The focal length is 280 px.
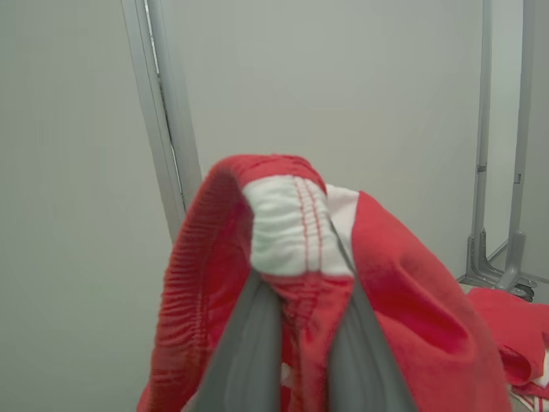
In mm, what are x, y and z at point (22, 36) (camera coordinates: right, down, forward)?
(-314, -211, 361)

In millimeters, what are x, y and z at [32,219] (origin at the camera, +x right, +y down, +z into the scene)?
(-319, 18, 400)

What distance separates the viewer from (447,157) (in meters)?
0.835

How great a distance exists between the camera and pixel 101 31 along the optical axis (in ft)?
1.303

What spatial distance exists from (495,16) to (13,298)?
1311 millimetres

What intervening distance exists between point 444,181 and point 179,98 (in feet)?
2.639

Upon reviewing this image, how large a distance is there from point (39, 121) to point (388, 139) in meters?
0.674

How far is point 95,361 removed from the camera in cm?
46.8

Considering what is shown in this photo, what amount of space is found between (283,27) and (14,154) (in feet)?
1.485

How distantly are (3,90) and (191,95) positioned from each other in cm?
22.7

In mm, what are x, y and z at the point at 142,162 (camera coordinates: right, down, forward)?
(-200, -66, 450)

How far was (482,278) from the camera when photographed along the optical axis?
3.145ft

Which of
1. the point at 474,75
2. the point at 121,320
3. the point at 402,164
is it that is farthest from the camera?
the point at 474,75

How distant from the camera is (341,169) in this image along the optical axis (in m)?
0.639

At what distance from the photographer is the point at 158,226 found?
47.9 centimetres

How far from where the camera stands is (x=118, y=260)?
459 mm

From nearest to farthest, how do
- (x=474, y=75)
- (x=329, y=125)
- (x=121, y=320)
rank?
(x=121, y=320)
(x=329, y=125)
(x=474, y=75)

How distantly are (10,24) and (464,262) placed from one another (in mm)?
1323

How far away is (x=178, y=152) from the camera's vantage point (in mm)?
476

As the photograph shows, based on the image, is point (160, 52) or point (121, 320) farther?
point (121, 320)

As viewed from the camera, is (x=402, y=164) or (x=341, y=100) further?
(x=402, y=164)

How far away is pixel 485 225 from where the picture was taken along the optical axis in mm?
969

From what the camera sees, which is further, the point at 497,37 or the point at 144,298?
the point at 497,37
